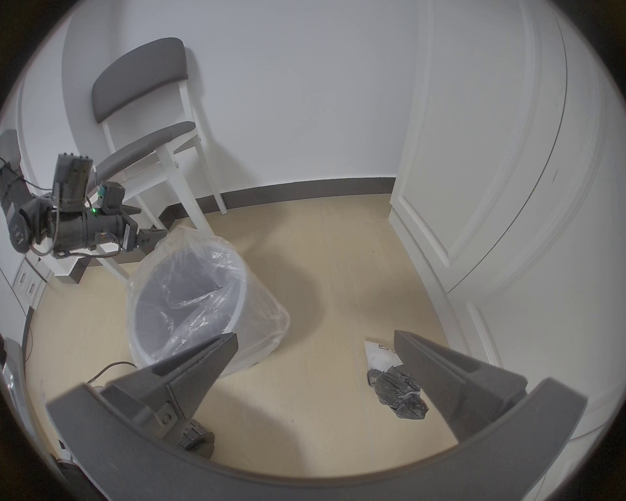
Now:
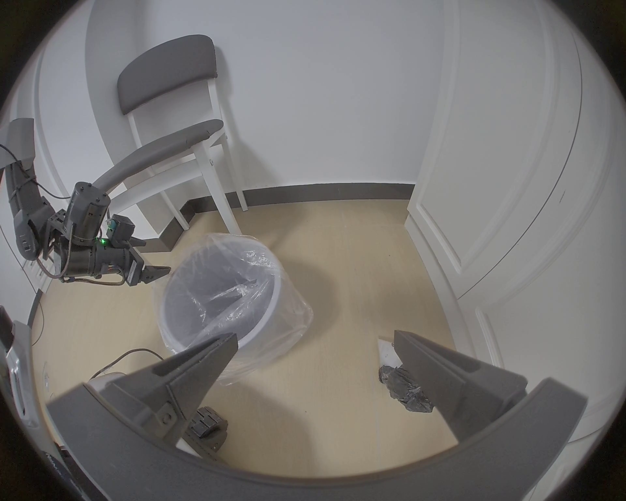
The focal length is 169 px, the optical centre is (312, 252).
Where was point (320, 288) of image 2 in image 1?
[301, 290]
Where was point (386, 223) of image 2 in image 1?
[369, 218]
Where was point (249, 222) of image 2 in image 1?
[227, 225]
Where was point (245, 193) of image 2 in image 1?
[223, 195]
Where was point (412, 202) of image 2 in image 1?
[394, 195]
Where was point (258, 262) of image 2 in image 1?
[223, 264]
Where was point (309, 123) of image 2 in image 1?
[284, 120]
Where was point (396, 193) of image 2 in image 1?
[377, 187]
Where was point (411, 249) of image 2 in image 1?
[396, 243]
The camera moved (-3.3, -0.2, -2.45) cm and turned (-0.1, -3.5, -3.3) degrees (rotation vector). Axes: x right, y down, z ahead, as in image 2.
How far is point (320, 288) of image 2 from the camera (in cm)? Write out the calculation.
Same point in image 1: (301, 290)
Lens distortion: small
Corrected for the turn = (301, 290) rotated by (0.1, 3.5, 3.3) degrees = (309, 289)
Disparity in x = 309 - 320 = -11 px
Pixels from centre = 309 - 312 = -3 px
Depth = (focal length × move right - pixels from centre × move ahead) / disparity = (169 × (-3.3) - (-3) × (-2.45)) / (-11) = (-557.7 - 7.35) / (-11) = -565.05 / (-11) = 51.4 cm
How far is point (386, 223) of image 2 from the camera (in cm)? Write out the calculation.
Same point in image 1: (369, 218)
Lens distortion: small
Corrected for the turn = (369, 218) rotated by (0.1, 3.5, 3.3) degrees = (383, 221)
Disparity in x = 383 - 386 = -3 px, too small to triangulate
Depth ≈ 70.2 cm
